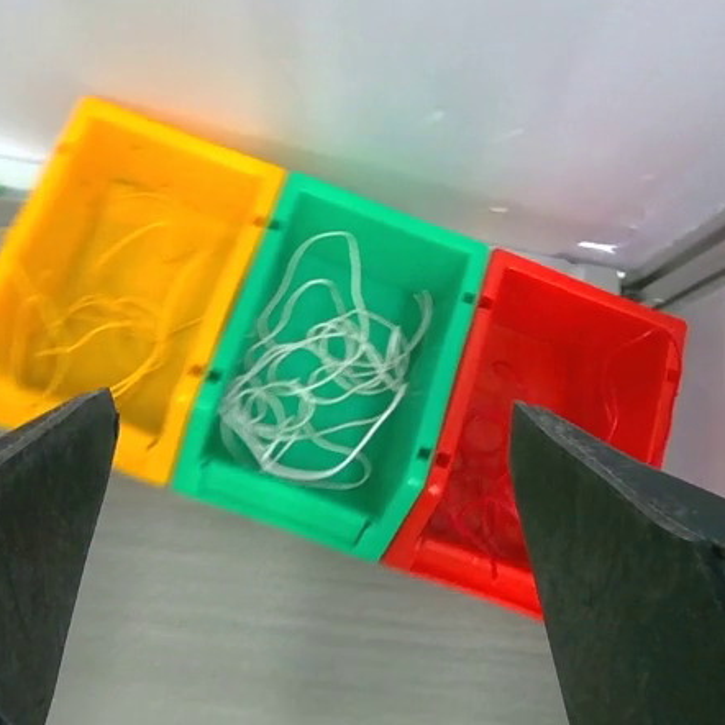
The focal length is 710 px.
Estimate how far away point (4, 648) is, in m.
0.10
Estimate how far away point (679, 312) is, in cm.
48.6
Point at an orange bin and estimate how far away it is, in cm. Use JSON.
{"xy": [99, 305], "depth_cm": 43.4}
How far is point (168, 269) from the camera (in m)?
0.45
